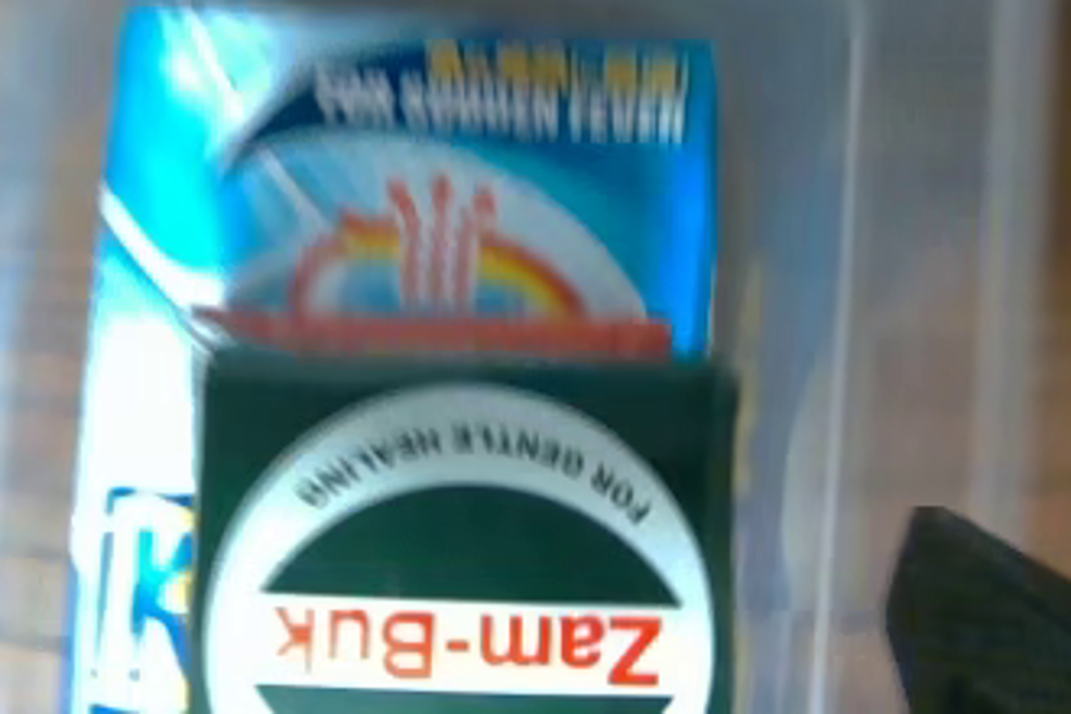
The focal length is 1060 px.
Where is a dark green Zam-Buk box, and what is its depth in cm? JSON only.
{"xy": [459, 624], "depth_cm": 15.1}
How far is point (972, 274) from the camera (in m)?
0.206
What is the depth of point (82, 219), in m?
0.212
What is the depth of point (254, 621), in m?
0.154
